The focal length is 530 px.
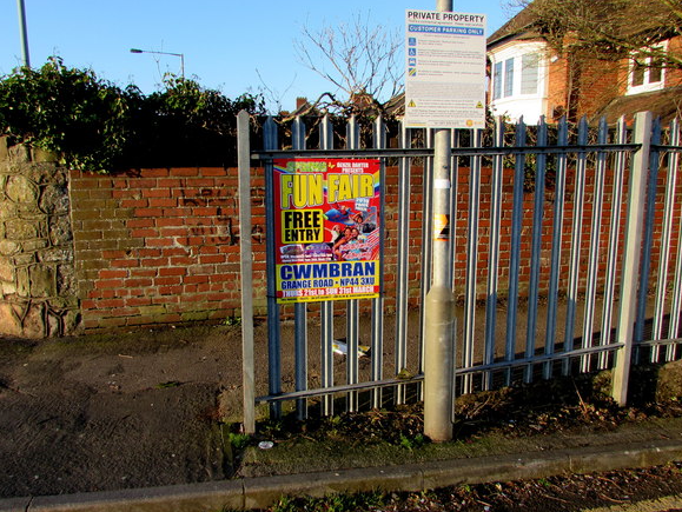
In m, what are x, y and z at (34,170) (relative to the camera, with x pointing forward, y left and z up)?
(5.15, 2.95, 0.83)

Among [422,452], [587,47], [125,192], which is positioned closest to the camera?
[422,452]

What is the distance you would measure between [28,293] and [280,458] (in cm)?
359

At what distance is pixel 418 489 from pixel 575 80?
11.4m

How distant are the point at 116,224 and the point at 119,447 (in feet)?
8.78

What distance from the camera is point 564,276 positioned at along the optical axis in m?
6.70

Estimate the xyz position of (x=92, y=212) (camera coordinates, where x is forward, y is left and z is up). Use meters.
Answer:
(5.31, 2.47, 0.43)

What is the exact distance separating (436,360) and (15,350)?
4.16 meters

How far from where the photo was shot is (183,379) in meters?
4.42

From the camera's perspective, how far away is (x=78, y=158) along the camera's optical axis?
511cm

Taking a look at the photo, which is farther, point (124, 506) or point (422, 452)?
point (422, 452)

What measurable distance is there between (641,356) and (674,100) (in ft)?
28.5

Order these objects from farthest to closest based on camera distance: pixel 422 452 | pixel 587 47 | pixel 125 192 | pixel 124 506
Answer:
pixel 587 47
pixel 125 192
pixel 422 452
pixel 124 506

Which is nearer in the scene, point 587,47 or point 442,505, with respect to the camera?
point 442,505

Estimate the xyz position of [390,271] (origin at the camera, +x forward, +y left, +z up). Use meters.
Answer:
(6.20, -0.58, -0.18)

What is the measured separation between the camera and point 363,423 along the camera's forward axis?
143 inches

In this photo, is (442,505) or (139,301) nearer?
(442,505)

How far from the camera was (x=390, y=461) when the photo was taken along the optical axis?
125 inches

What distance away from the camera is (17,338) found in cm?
546

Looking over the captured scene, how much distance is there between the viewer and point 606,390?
4098mm

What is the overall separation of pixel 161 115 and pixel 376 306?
343cm

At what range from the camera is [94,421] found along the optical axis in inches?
146

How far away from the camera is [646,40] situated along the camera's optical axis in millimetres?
8796
